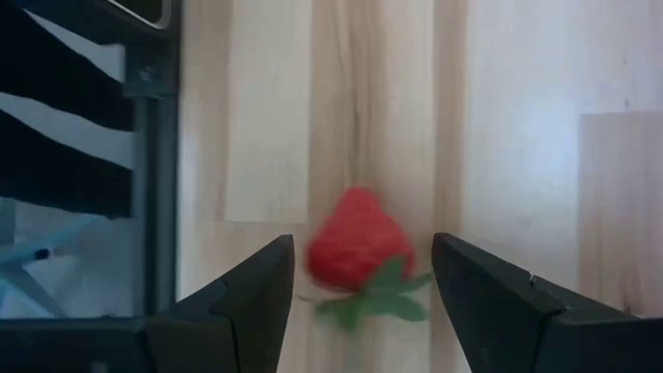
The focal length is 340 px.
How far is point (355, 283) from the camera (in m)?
0.092
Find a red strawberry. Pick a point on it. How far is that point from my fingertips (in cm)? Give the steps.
Where the fingertips would meet: at (365, 246), depth ≈ 10.9 cm
Red strawberry: at (359, 238), depth ≈ 9.4 cm
Ahead = object depth − fingertip depth = 9.4 − 10.9 = -1.5 cm
Right of the fingertips ≈ -0.3 cm
Down from the fingertips ≈ -0.5 cm
Distance = √(ahead² + right² + down²) = √((-1.5)² + (-0.3)² + (-0.5)²) = 1.6 cm
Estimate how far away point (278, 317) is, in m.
0.085
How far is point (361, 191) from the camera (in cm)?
11.2
